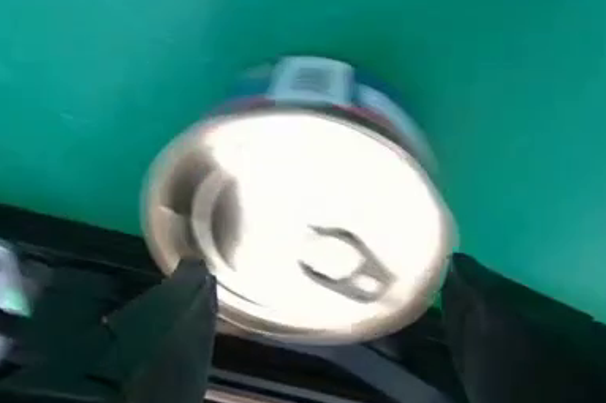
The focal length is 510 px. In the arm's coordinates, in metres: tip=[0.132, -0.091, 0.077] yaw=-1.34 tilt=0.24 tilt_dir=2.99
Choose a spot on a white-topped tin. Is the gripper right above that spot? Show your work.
White-topped tin: pixel (299, 247)
Going straight down, the gripper lands at: (329, 194)
Gap right in the picture ≈ -0.008 m
Gap up in the picture ≈ -0.019 m
Picture right, in the arm's axes = (cos(yaw), sin(yaw)) = (cos(-1.34), sin(-1.34)) = (0.229, -0.973)
Picture up, in the arm's axes = (-sin(yaw), cos(yaw)) = (0.973, 0.229)
Move = gap right × picture right + gap up × picture up = -0.008 × (0.229, -0.973) + (-0.019) × (0.973, 0.229) = (-0.020, 0.003) m
New position = tip + move = (0.132, -0.091) + (-0.020, 0.003) = (0.112, -0.088) m
Distance to move = √((-0.020)² + 0.003²) = 0.02022 m
Lined up (within 0.02 m)? 0.02022 ≥ 0.02, so no
